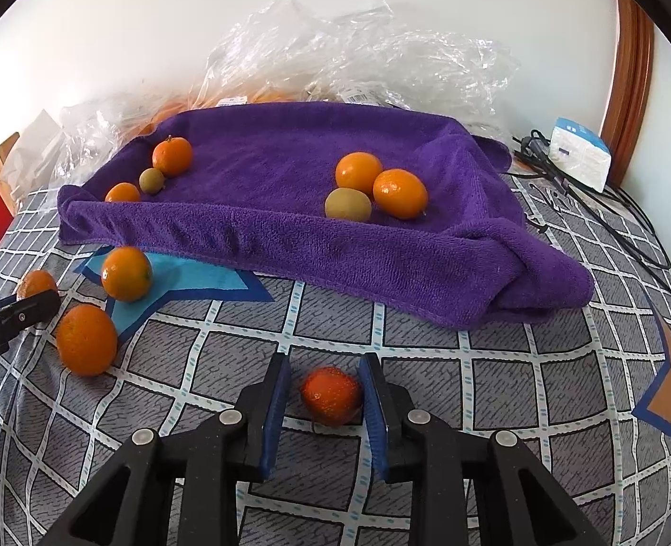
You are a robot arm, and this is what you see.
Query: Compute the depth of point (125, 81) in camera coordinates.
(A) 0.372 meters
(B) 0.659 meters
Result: A
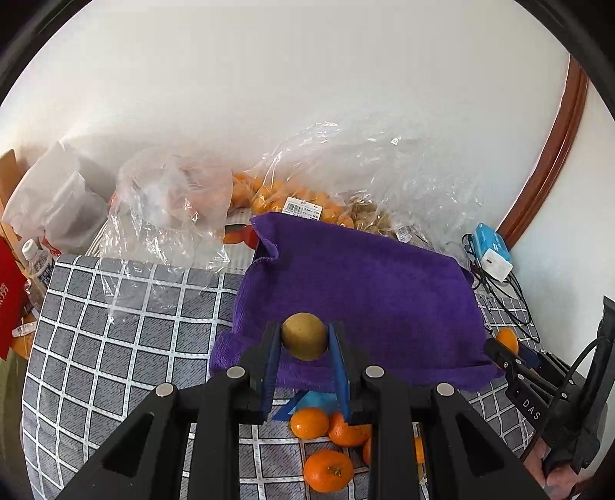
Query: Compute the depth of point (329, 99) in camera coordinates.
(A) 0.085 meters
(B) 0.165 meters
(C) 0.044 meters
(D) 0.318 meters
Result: D
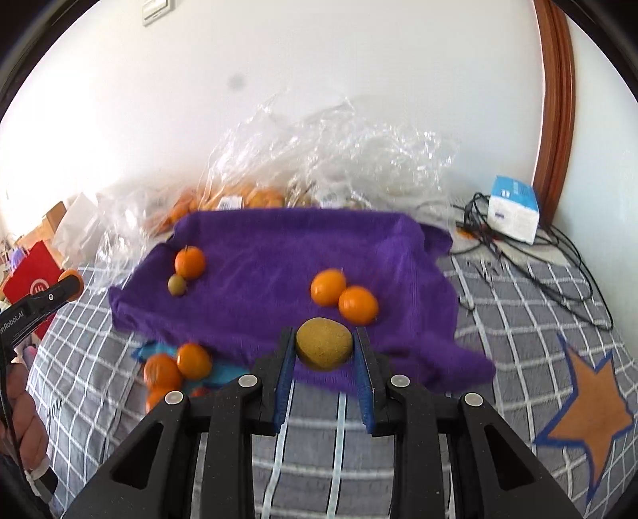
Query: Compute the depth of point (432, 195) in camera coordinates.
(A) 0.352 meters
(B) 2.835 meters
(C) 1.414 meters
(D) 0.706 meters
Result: A
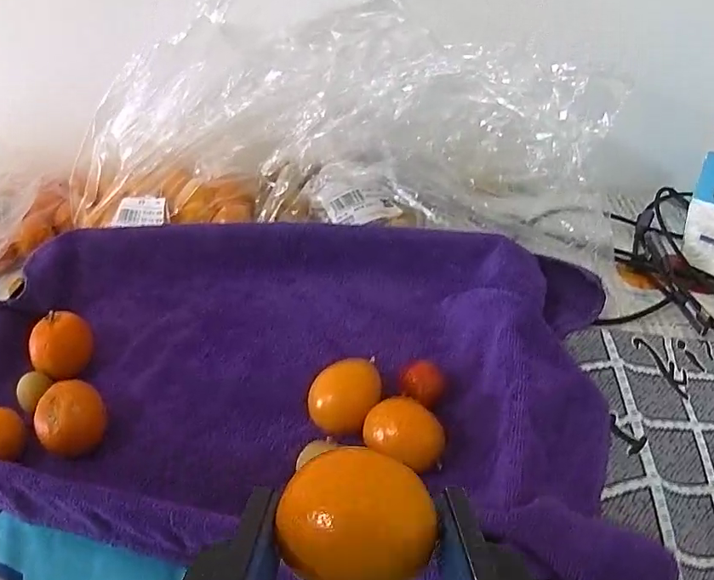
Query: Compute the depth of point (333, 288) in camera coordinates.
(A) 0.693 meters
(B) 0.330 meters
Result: B
